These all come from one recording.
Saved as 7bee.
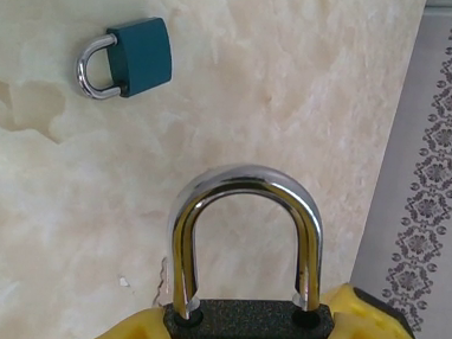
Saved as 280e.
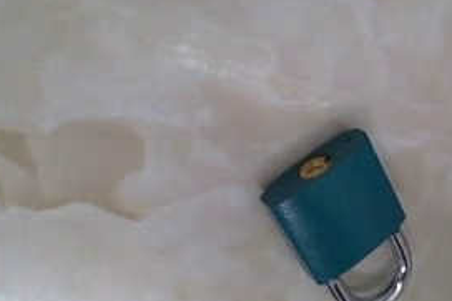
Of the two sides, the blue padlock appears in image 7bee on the left.
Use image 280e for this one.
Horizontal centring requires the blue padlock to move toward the left.
